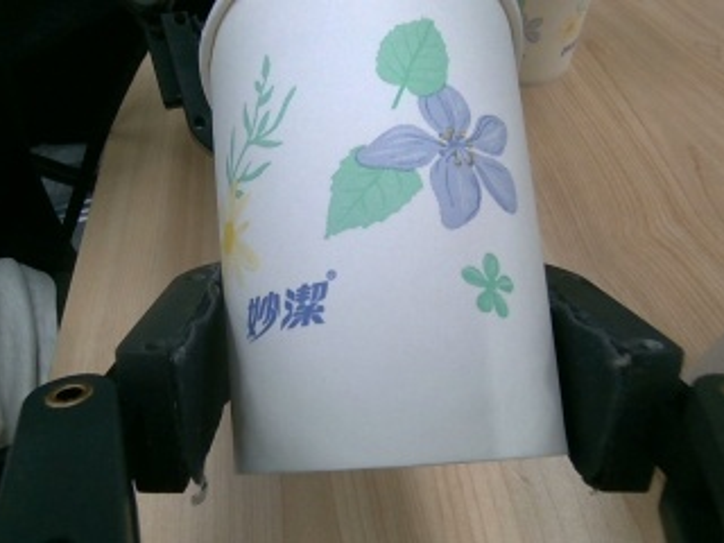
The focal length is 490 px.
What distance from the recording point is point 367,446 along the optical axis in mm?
68

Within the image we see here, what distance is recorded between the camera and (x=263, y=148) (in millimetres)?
81

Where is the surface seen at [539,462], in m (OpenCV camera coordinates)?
(0.066, 0.071, 0.186)

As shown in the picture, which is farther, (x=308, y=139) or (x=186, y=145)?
(x=186, y=145)

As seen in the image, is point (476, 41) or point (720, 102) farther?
point (720, 102)

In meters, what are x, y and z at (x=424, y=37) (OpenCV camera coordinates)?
(0.010, -0.037, 0.079)

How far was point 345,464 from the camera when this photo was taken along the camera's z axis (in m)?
0.068

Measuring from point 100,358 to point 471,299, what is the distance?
0.741 feet

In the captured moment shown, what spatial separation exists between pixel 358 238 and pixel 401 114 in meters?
0.021

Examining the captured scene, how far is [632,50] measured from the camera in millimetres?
329

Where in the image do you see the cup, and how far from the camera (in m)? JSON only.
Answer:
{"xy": [388, 204], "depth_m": 0.074}

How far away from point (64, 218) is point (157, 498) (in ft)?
0.991

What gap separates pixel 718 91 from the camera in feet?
0.968

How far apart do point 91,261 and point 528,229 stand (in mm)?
274

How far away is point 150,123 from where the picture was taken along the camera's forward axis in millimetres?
361

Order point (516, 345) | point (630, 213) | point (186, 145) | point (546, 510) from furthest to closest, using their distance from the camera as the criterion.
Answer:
point (186, 145)
point (630, 213)
point (546, 510)
point (516, 345)

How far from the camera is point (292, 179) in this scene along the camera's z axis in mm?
77

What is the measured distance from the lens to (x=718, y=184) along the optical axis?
0.254 meters
